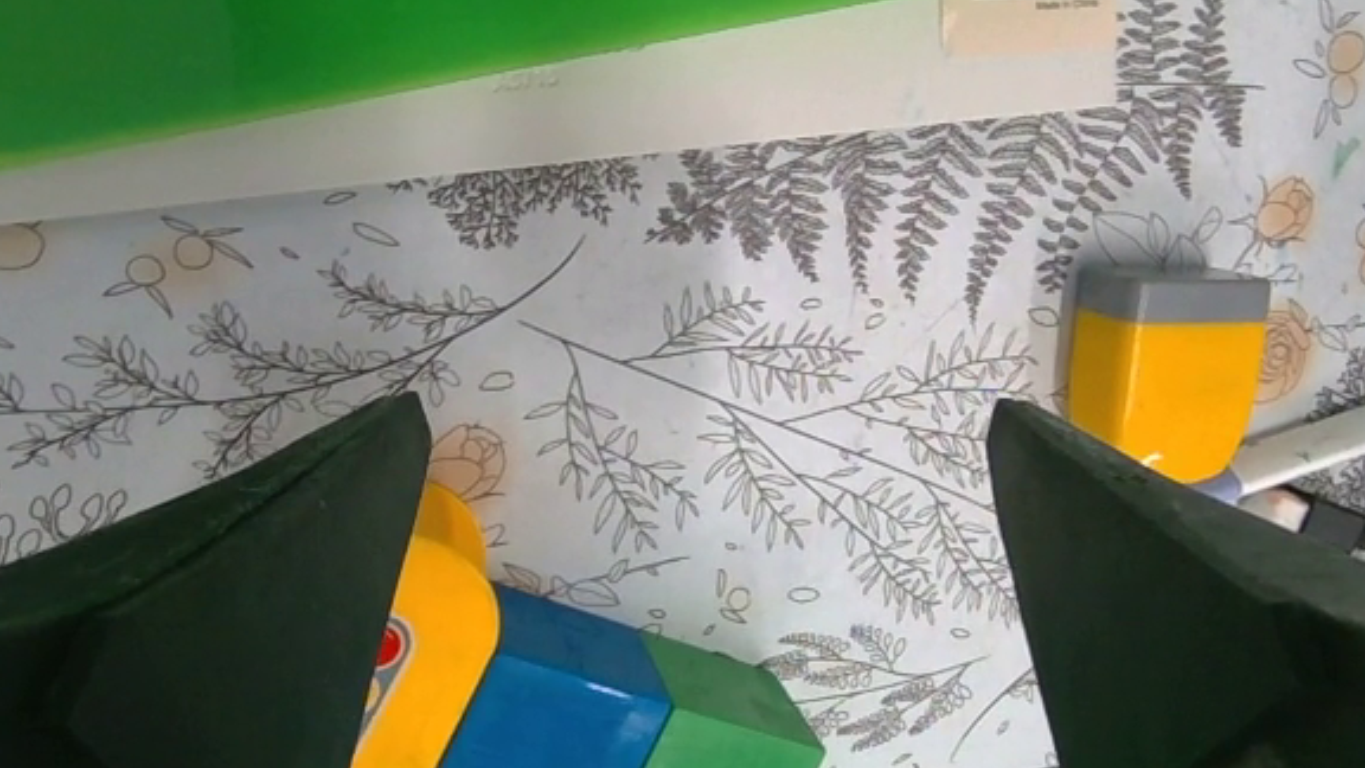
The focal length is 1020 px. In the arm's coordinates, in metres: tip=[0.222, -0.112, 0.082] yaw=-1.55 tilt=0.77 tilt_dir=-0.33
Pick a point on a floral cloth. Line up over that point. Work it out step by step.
Floral cloth: pixel (709, 340)
Where the gripper would land: (599, 325)
Gap right in the picture: about 0.025 m
Gap up in the picture: about -0.005 m
Picture right, in the arm's axes = (cos(yaw), sin(yaw)) = (cos(-1.55), sin(-1.55)) = (0.021, -1.000)
Picture up, in the arm's axes = (-sin(yaw), cos(yaw)) = (1.000, 0.021)
Move = gap right * picture right + gap up * picture up = 0.025 * (0.021, -1.000) + (-0.005) * (1.000, 0.021) = (-0.004, -0.025) m
New position = tip + move = (0.222, -0.112) + (-0.004, -0.025) = (0.218, -0.137) m
Distance to move = sqrt((-0.004)^2 + (-0.025)^2) = 0.025 m
Lined up to begin with (within 0.02 m)? 0.025 >= 0.02, so no
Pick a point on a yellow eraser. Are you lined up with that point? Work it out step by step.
Yellow eraser: pixel (1169, 325)
Where the gripper would land: (599, 325)
Gap right in the picture: about 0.130 m
Gap up in the picture: about -0.004 m
Picture right, in the arm's axes = (cos(yaw), sin(yaw)) = (cos(-1.55), sin(-1.55)) = (0.021, -1.000)
Picture up, in the arm's axes = (-sin(yaw), cos(yaw)) = (1.000, 0.021)
Move = gap right * picture right + gap up * picture up = 0.130 * (0.021, -1.000) + (-0.004) * (1.000, 0.021) = (-0.001, -0.130) m
New position = tip + move = (0.222, -0.112) + (-0.001, -0.130) = (0.221, -0.242) m
Distance to move = sqrt((-0.001)^2 + (-0.130)^2) = 0.130 m
Lined up (within 0.02 m)? 0.130 >= 0.02, so no
